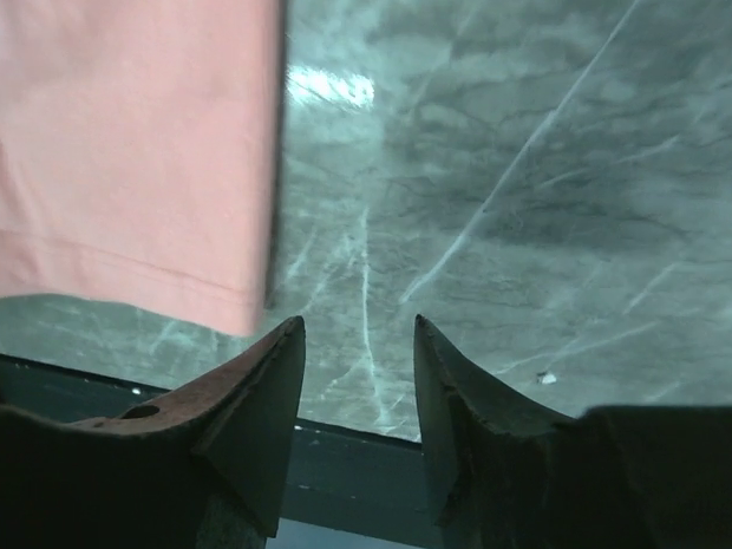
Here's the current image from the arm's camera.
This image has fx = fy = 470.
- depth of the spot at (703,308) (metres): 0.184
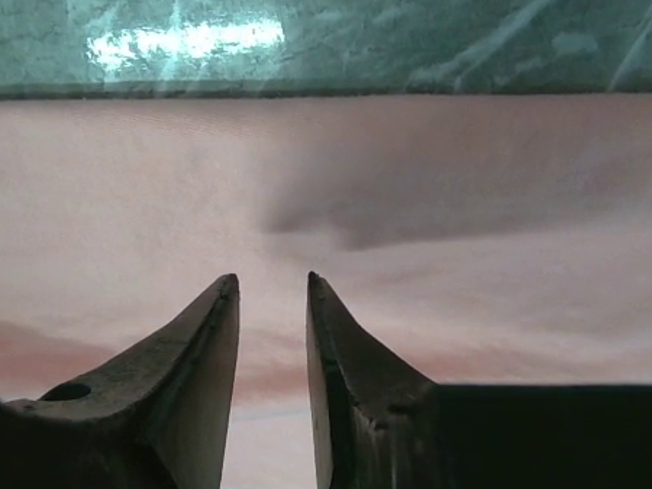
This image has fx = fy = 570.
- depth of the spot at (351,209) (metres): 0.158
